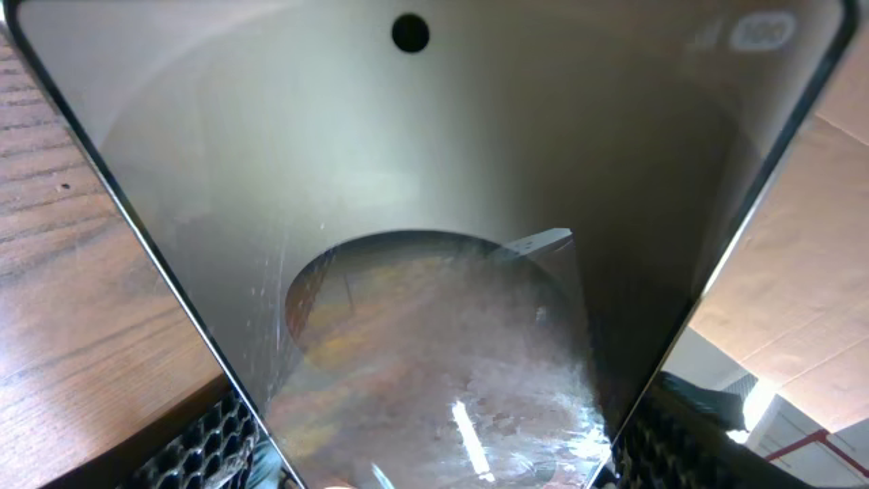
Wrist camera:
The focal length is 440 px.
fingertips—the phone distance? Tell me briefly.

5.3 cm from the fingertips.

